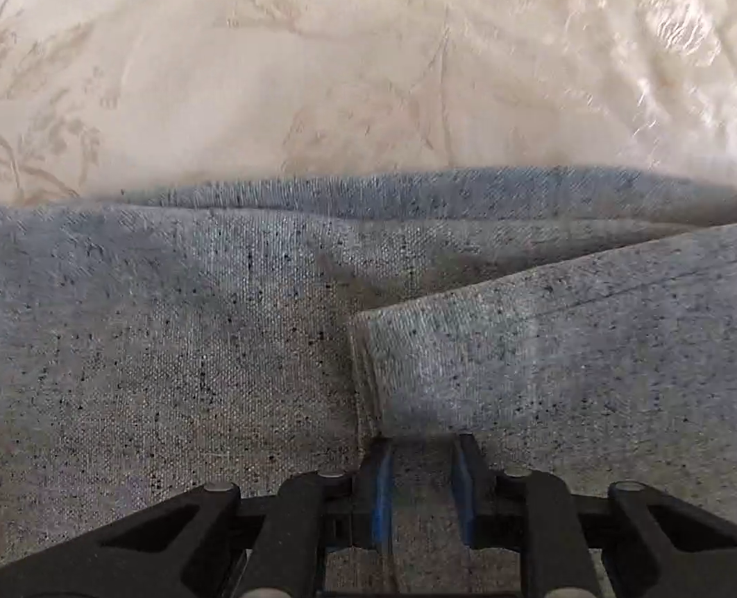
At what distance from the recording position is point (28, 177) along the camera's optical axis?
0.190 m

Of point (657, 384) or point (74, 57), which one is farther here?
point (74, 57)

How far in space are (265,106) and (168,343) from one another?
0.098 meters

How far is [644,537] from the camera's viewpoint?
0.068 meters

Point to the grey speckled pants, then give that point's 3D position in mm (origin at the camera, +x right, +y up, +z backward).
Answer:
(103, 377), at (-91, -25, -158)

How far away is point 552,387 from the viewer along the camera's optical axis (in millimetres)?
142

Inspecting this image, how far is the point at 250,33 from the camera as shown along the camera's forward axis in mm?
208

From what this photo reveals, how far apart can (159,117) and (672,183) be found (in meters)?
0.207

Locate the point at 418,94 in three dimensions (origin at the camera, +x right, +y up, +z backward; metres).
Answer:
(0.018, 0.080, -0.190)

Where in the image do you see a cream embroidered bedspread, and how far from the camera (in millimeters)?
(345, 30), 205 millimeters

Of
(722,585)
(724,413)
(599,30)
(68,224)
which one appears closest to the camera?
(722,585)

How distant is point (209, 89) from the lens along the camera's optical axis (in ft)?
0.646

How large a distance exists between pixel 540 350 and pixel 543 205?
54 mm

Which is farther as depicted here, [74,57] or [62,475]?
[74,57]

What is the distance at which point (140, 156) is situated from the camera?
7.36 inches

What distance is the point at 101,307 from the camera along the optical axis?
165 millimetres

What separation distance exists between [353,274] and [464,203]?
0.045m

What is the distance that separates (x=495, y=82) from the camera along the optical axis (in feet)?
0.627

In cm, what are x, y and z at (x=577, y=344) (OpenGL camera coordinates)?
(6.1, -1.3, -14.4)
